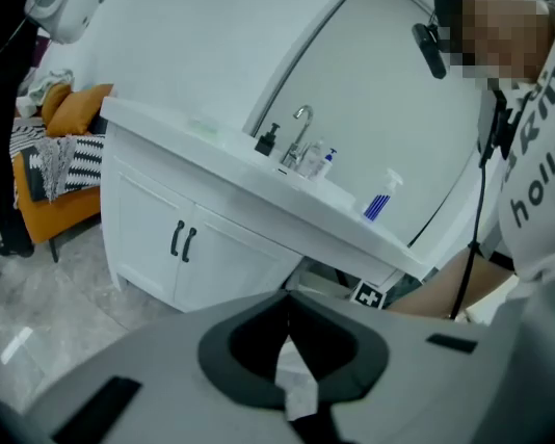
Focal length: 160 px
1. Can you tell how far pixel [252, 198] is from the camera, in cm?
Depth: 31.5 cm.
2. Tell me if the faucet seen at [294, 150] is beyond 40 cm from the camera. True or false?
true
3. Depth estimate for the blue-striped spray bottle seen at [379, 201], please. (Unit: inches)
The blue-striped spray bottle seen at [379, 201] sits about 23.1 in away.
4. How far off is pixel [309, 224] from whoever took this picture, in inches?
About 13.1 in from the camera.
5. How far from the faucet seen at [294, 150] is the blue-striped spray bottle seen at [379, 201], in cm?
Just about 43.0 cm.
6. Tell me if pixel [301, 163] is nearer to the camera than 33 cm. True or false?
false
